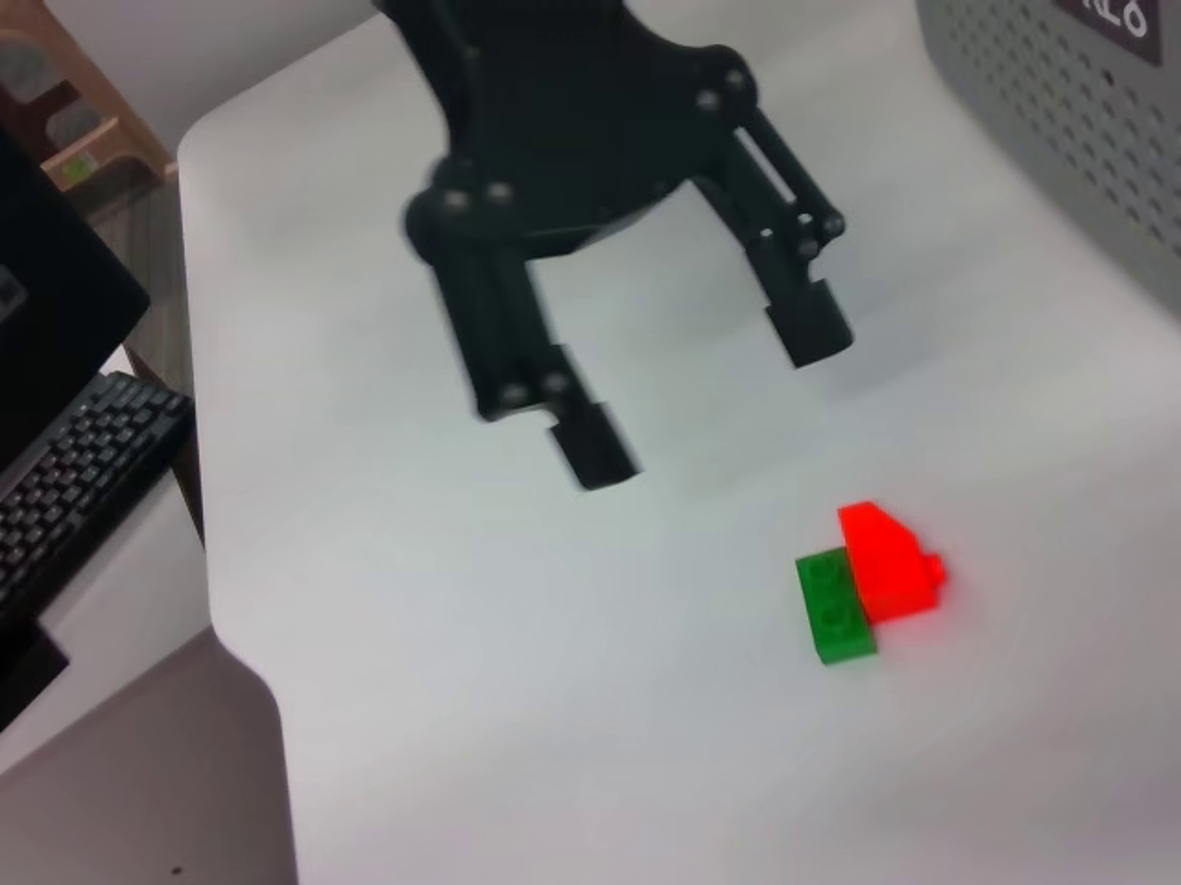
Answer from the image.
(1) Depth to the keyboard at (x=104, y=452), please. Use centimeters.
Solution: 82
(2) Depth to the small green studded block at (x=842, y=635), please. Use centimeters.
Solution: 30
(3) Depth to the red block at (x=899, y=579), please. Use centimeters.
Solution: 30
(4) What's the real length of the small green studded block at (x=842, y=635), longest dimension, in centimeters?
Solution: 3
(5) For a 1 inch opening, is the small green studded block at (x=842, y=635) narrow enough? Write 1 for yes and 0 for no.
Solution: 1
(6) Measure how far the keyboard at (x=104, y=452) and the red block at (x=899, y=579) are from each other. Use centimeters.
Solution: 68
